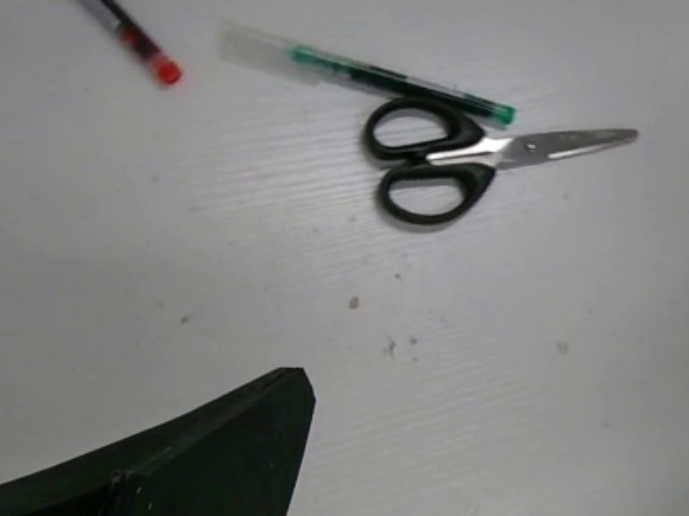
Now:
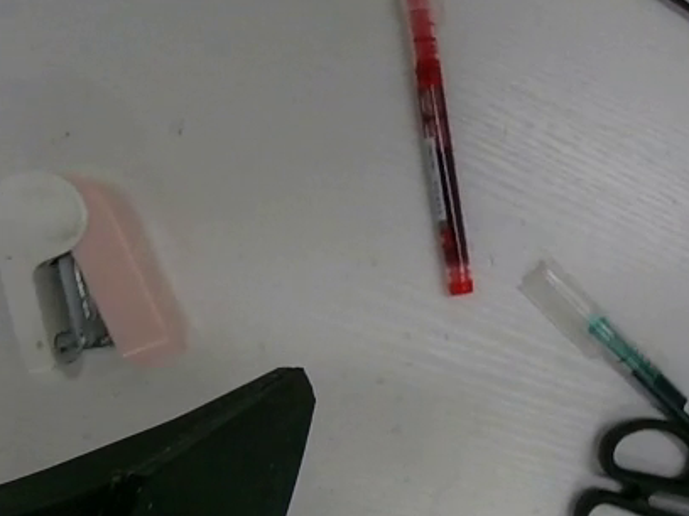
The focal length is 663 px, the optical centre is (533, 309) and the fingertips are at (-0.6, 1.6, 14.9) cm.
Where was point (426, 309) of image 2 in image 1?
[157, 110]
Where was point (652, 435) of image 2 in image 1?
[399, 114]
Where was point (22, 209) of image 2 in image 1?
out of view
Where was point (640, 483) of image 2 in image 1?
[413, 150]
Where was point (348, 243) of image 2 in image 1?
[55, 83]
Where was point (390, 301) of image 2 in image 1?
[121, 113]
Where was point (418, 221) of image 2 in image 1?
[96, 34]
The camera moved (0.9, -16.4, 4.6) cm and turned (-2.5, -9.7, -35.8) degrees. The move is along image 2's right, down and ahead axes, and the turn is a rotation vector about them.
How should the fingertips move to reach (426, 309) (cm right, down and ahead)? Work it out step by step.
Match in image 1: (157, 110)
Lens distortion: small
With the camera's turn undone = (157, 110) rotated by (2.5, 9.7, 35.8) degrees = (464, -51)
Shift in y = -51 - 309 = -360 px
Pixels from centre = -51 - 309 = -360 px
Depth = (focal length * move down - pixels from centre * move ahead) / shift = (663 * (-16.4) - (-360) * 4.6) / (-360) = (-10873.2 - (-1656)) / (-360) = -9217.2 / (-360) = 25.6 cm
Right of the camera = (x - centre x) * depth / focal length = (426 - 533) * 25.6 / 663 = -4.1 cm
Down from the camera = (y - centre y) * depth / focal length = (309 - 309) * 25.6 / 663 = 0.0 cm
Offset = (right, down, depth) - fingertips = (-4.1, 0.0, 25.6) - (-0.6, 1.6, 14.9) = (-3.5, -1.6, 10.7) cm
If I closed now, would that point be between the fingertips? no
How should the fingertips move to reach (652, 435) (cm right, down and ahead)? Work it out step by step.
Match in image 1: (399, 114)
Lens distortion: small
With the camera's turn undone = (399, 114) rotated by (2.5, 9.7, 35.8) degrees = (654, 76)
Shift in y = 76 - 435 = -359 px
Pixels from centre = 76 - 309 = -233 px
Depth = (focal length * move down - pixels from centre * move ahead) / shift = (663 * (-16.4) - (-233) * 4.6) / (-359) = (-10873.2 - (-1071.8)) / (-359) = -9801.4 / (-359) = 27.3 cm
Right of the camera = (x - centre x) * depth / focal length = (652 - 533) * 27.3 / 663 = 4.9 cm
Down from the camera = (y - centre y) * depth / focal length = (435 - 309) * 27.3 / 663 = 5.2 cm
Offset = (right, down, depth) - fingertips = (4.9, 5.2, 27.3) - (-0.6, 1.6, 14.9) = (5.5, 3.6, 12.4) cm
If I closed now, would that point be between the fingertips? no
